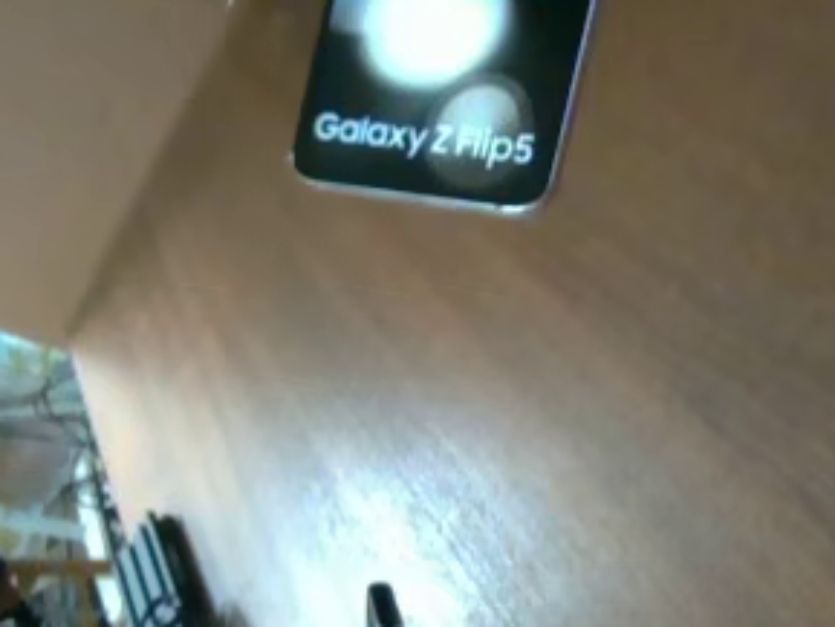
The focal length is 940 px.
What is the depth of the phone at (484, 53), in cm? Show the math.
True size ~ 6.4 cm
Endpoints: (326, 17), (576, 74)
Apparent size = sqrt((576 - 326)**2 + (74 - 17)**2) = 256 px
Depth = focal length * true size / apparent size = 940 * 6.4 / 256 = 23.5 cm
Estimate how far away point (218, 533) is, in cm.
64.8
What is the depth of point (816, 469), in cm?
34.9
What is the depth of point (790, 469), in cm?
35.7
